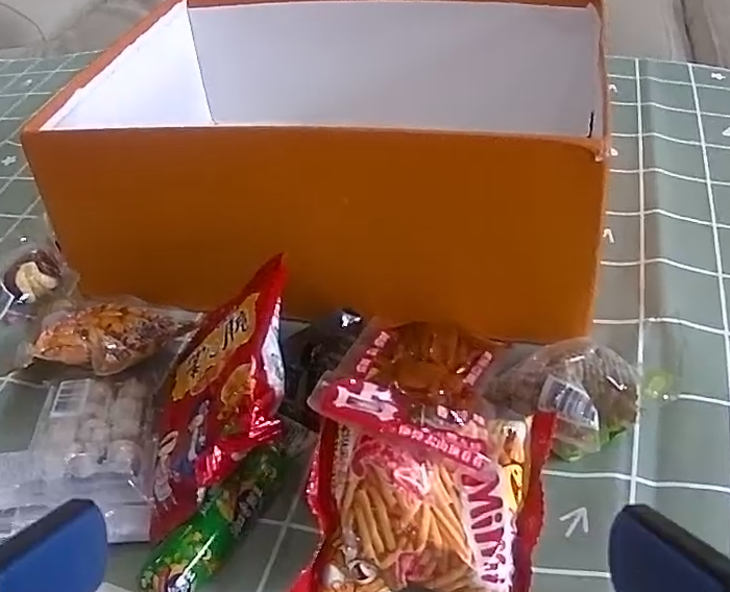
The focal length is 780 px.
Q: Estimate the camera's range to the red stick-snack bag at column 426, row 509. Tell me briefly.
A: Looks like 266 millimetres.
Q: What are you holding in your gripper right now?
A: Nothing that I can see.
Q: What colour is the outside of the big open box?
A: The outside of the big open box is orange.
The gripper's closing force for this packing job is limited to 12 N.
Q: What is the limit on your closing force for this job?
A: My closing force is limited to 12 N.
Q: Which one is closer to the lens, the spot at pixel column 132, row 65 or the spot at pixel column 196, row 342, in this image? Tell me briefly.
A: The spot at pixel column 196, row 342, it seems.
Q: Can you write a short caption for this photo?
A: Assorted packaged snacks lie in front of an open box on a grid-patterned surface.
